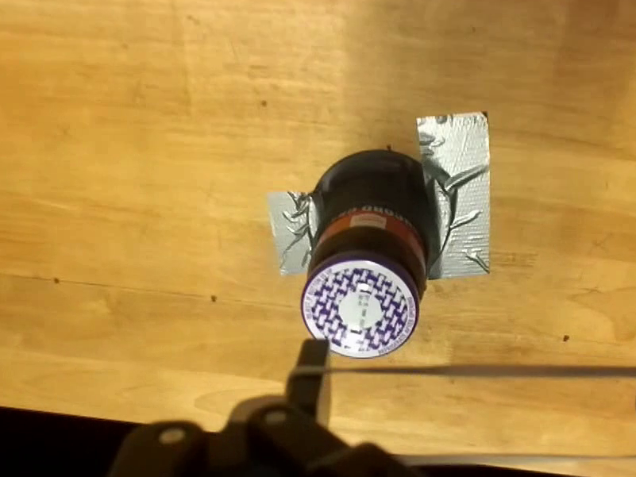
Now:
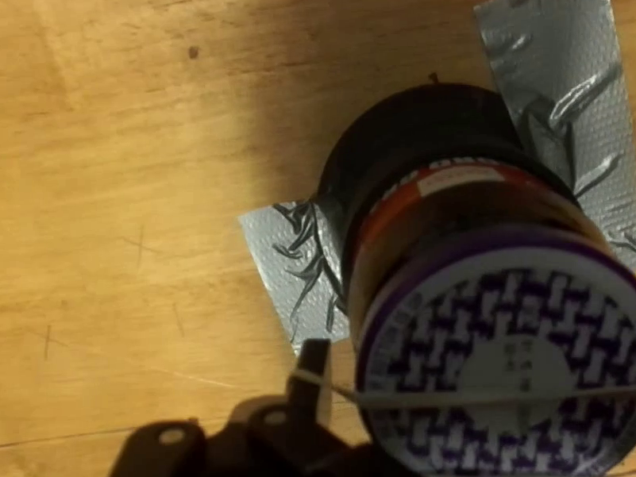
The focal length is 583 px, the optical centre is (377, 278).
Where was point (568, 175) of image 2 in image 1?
[449, 215]
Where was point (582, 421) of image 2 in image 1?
[383, 330]
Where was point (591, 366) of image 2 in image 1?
[389, 310]
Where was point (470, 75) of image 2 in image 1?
[408, 151]
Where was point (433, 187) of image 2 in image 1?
[355, 223]
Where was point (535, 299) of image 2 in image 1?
[372, 281]
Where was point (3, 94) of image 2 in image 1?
[156, 98]
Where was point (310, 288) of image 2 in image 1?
[298, 241]
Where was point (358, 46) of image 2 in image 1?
[352, 122]
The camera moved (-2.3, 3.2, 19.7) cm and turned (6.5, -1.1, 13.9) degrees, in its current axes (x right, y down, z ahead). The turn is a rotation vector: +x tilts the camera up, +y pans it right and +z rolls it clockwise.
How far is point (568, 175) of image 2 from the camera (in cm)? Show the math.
Same point in image 1: (449, 215)
Lens distortion: small
Without the rotation = (449, 215) rotated by (-6.5, 1.1, -13.9) degrees = (451, 264)
Disparity in x = 451 - 568 = -117 px
Pixels from centre = 451 - 377 = 74 px
Depth = (focal length * move right - pixels from centre * move ahead) / disparity = (583 * (-2.3) - 74 * 19.7) / (-117) = (-1340.9 - 1457.8) / (-117) = -2798.7 / (-117) = 23.9 cm
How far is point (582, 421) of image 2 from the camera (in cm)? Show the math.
Same point in image 1: (383, 330)
Lens distortion: small
Without the rotation = (383, 330) rotated by (-6.5, 1.1, -13.9) degrees = (415, 393)
Disparity in x = 415 - 582 = -167 px
Pixels from centre = 415 - 377 = 38 px
Depth = (focal length * move right - pixels from centre * move ahead) / disparity = (583 * (-2.3) - 38 * 19.7) / (-167) = (-1340.9 - 748.6) / (-167) = -2089.5 / (-167) = 12.5 cm
